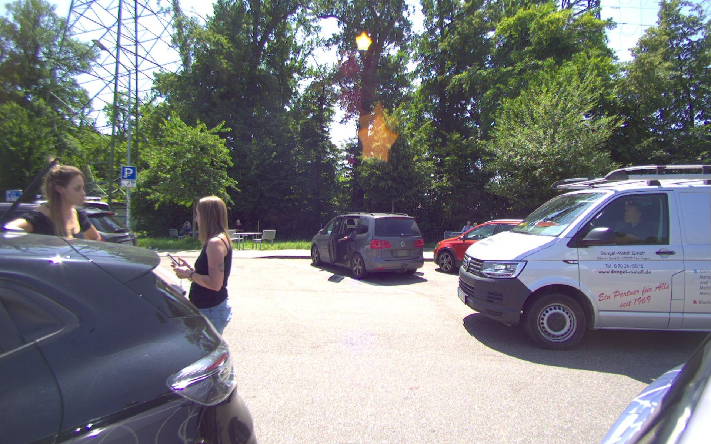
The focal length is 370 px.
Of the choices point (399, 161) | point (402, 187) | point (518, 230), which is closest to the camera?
point (518, 230)

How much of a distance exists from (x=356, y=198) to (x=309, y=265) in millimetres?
18534

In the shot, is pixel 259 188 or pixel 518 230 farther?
pixel 259 188

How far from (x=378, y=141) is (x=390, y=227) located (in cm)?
1001

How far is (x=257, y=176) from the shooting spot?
26.8 m

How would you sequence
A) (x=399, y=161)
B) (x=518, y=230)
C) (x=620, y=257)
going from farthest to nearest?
(x=399, y=161) > (x=518, y=230) > (x=620, y=257)

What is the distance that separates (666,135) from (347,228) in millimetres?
21016

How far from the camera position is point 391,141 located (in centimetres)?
1886

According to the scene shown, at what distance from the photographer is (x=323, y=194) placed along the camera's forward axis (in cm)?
2730

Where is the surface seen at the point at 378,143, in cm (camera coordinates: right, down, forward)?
(139, -362, 1847)

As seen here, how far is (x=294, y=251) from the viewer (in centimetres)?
1458

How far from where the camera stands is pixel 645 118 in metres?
21.0

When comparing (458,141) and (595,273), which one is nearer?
(595,273)

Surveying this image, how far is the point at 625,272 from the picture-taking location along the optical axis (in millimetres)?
4165

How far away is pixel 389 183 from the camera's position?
17644 millimetres

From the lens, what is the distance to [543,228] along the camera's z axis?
4.59 meters

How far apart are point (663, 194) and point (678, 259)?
0.75 metres

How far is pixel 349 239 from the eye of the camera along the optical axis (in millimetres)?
10518

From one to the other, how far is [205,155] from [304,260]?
919 cm

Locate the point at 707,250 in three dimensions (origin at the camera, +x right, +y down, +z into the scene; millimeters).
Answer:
(3977, 348, 4098)

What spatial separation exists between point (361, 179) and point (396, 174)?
207 cm

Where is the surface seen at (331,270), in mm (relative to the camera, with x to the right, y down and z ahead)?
(-536, 1437, 10383)

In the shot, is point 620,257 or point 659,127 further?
point 659,127
